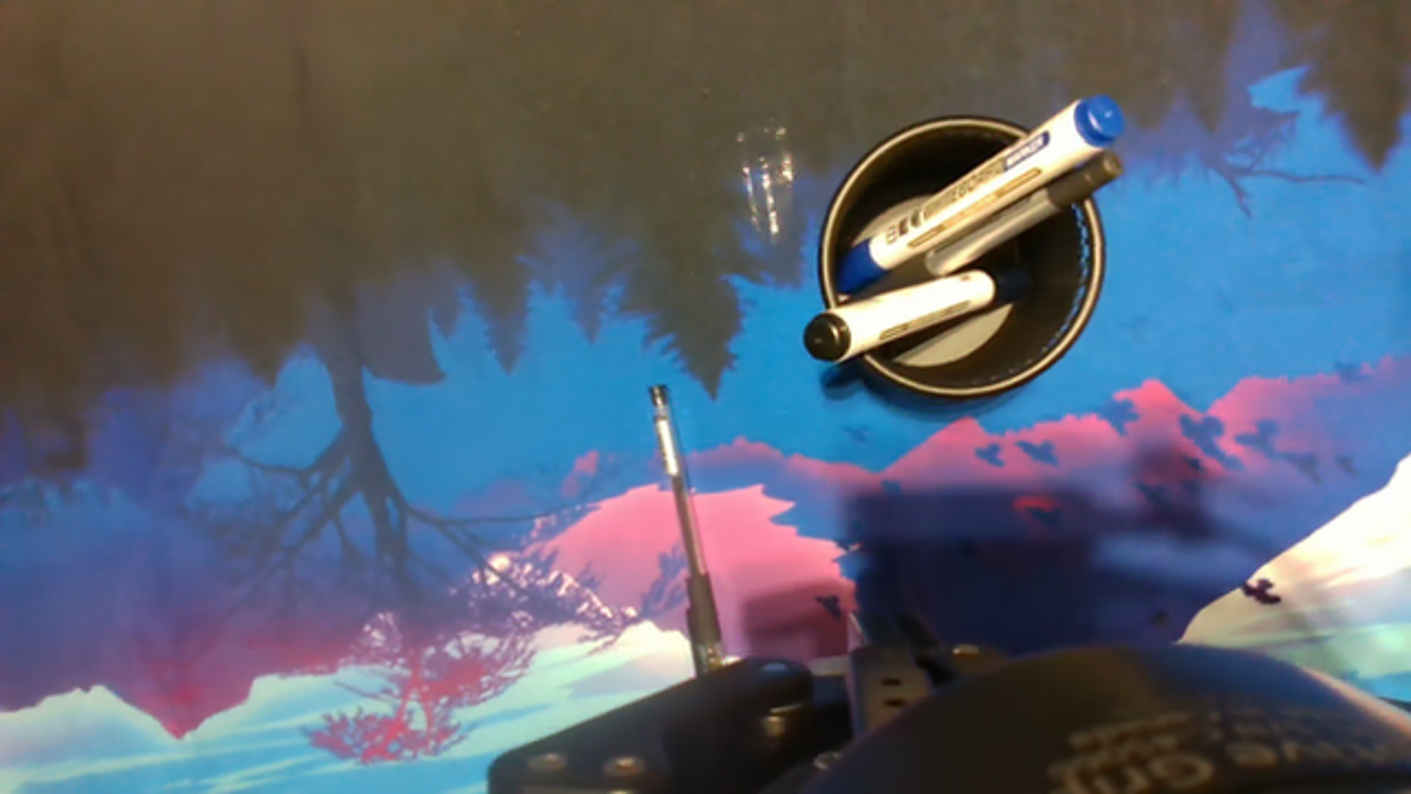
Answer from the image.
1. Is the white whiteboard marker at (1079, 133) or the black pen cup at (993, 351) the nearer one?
The white whiteboard marker, by the look of it.
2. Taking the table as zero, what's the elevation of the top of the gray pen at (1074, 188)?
It reaches 11.7 cm.
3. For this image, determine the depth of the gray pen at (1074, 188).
Depth: 30.6 cm.
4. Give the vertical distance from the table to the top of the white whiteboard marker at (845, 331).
It reaches 12.9 cm.
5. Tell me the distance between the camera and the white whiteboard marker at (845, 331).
Its depth is about 29.6 cm.
